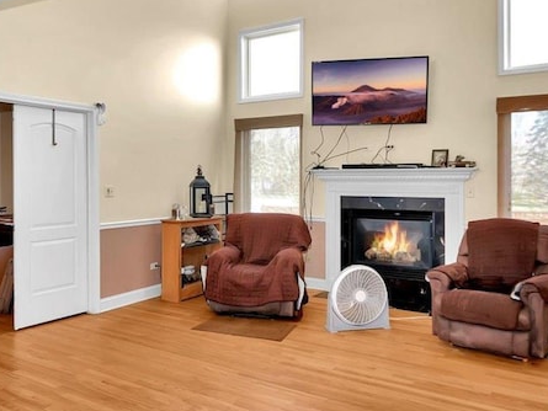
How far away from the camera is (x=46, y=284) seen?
14.1 feet

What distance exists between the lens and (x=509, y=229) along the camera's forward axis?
4.19m

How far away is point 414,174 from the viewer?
5111 millimetres

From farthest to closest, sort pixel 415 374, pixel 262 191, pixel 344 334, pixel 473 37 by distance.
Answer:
pixel 262 191 → pixel 473 37 → pixel 344 334 → pixel 415 374

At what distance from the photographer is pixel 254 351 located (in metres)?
3.72

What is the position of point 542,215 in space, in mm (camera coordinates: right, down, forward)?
(2490, 94, 4745)

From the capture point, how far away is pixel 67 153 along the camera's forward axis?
14.6 ft

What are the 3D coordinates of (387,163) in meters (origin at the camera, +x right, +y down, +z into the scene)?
(1.23, -0.47, 5.43)

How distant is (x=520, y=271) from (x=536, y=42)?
88.0 inches

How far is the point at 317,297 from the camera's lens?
550cm

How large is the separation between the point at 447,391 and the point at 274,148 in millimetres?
3768

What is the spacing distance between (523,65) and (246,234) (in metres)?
3.13

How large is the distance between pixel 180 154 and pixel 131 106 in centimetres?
89

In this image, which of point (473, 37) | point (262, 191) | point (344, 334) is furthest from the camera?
point (262, 191)

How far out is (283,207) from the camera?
6133mm

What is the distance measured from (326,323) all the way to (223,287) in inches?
39.3

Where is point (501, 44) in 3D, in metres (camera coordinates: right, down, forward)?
(2.18, -1.55, 4.83)

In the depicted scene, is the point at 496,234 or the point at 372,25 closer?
the point at 496,234

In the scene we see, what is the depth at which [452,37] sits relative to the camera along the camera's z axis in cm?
508

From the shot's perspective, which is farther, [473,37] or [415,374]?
[473,37]

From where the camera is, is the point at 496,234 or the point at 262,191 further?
the point at 262,191

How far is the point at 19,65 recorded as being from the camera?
393 centimetres

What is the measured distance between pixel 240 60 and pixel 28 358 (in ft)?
14.4
